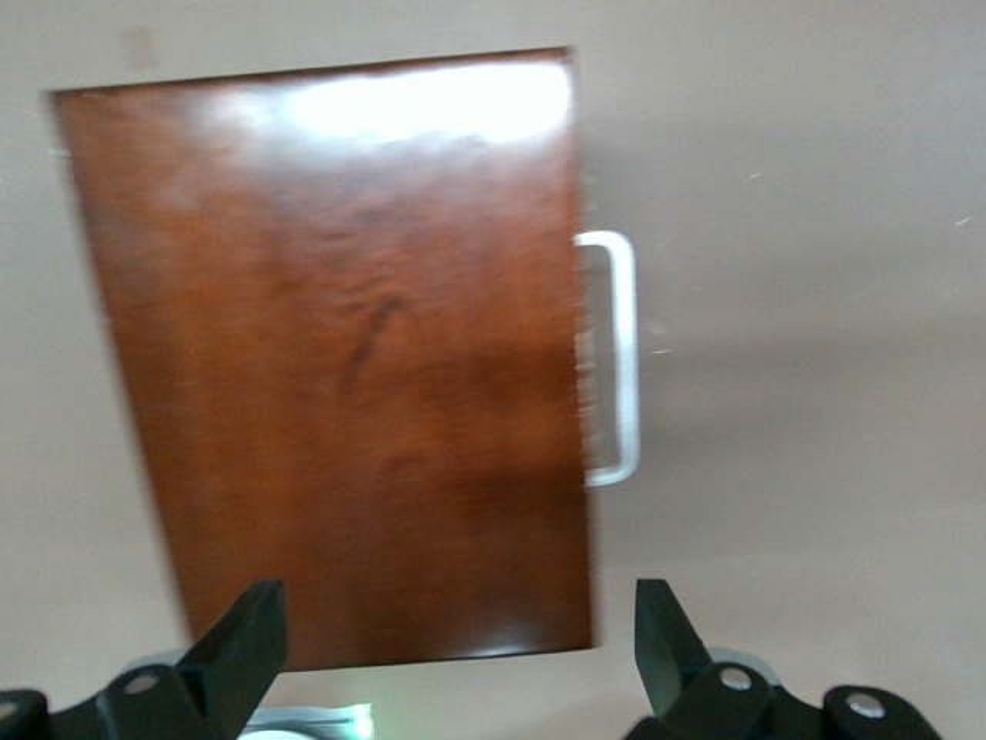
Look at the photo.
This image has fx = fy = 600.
1. How far must I push the gripper forward so the fingertips line up with the handle at (626,355)? Reply in plain English.
Along the tool axis, the handle at (626,355) sits beyond the tool tip by 376 millimeters.
2. I need to center on the handle at (626,355). Shift left or right? Reply in plain English.
The handle at (626,355) lies to the gripper's right.
3. Homework: in the wrist camera image, how far above or below the gripper axis is the handle at (626,355)? Reply in plain English.
Aligning the fingers with the handle at (626,355), as seen in the wrist camera, takes a vertical move of 49 millimeters up.
